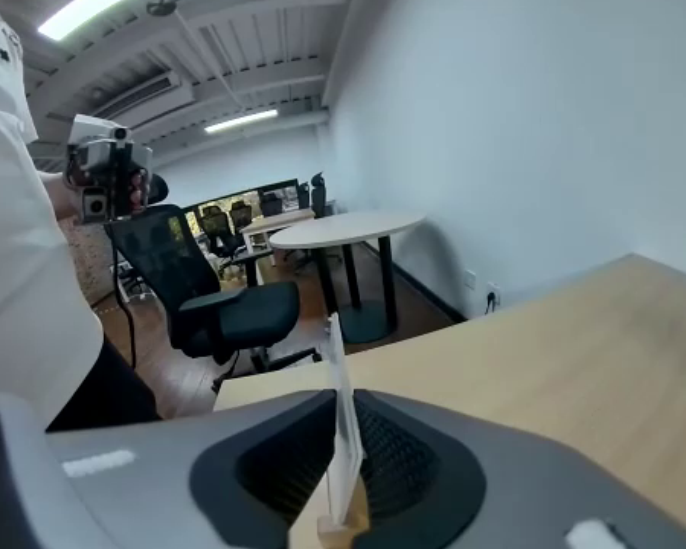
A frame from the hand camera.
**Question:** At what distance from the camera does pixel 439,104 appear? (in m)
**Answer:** 1.08 meters

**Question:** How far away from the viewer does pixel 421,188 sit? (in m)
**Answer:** 1.58 meters

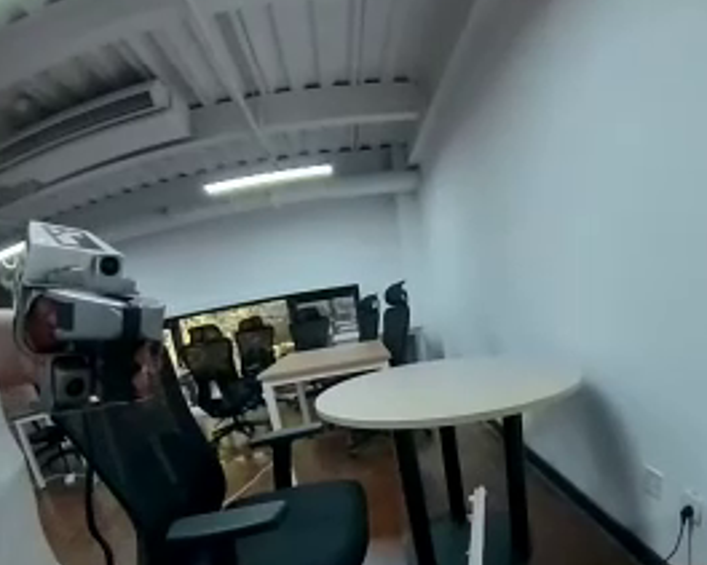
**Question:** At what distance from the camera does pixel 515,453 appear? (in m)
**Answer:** 1.32 meters

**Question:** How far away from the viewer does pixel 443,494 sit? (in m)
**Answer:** 2.04 meters

